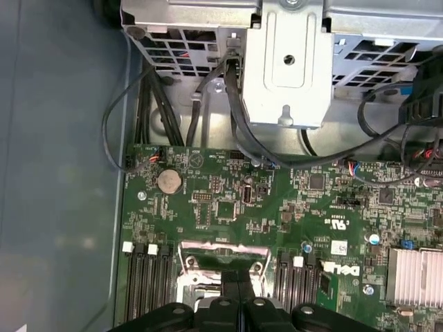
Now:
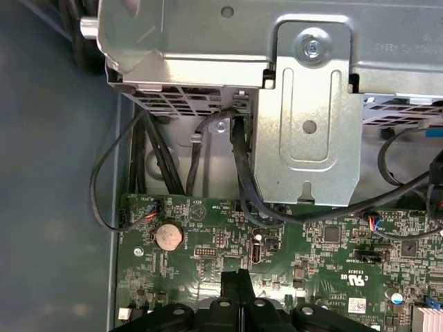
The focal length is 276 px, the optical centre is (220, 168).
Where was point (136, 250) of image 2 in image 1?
[139, 194]
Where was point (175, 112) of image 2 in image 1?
[178, 70]
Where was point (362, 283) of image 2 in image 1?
[344, 227]
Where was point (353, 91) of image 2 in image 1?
[326, 31]
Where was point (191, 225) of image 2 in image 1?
[190, 172]
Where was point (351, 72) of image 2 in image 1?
[324, 17]
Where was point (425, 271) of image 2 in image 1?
[401, 217]
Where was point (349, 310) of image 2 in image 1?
[332, 252]
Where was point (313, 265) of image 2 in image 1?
[300, 210]
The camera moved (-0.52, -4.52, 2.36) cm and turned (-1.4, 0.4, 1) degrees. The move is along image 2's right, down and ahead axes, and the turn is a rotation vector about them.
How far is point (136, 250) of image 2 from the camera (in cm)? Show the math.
Same point in image 1: (139, 194)
Lens distortion: small
With the camera's turn undone = (139, 194) rotated by (1.4, -0.4, -1) degrees = (137, 189)
Shift in y = 189 − 250 = -61 px
Pixels from centre = 189 − 168 = 21 px
Depth = (focal length × move down − pixels from centre × move ahead) / shift = (276 × (-4.52) − 21 × 2.36) / (-61) = (-1247.52 − 49.56) / (-61) = -1297.08 / (-61) = 21.3 cm
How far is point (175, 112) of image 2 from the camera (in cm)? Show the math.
Same point in image 1: (178, 70)
Lens distortion: small
With the camera's turn undone = (178, 70) rotated by (1.4, -0.4, -1) degrees = (174, 63)
Shift in y = 63 − 112 = -49 px
Pixels from centre = 63 − 168 = -105 px
Depth = (focal length × move down − pixels from centre × move ahead) / shift = (276 × (-4.52) − (-105) × 2.36) / (-49) = (-1247.52 − (-247.8)) / (-49) = -999.72 / (-49) = 20.4 cm
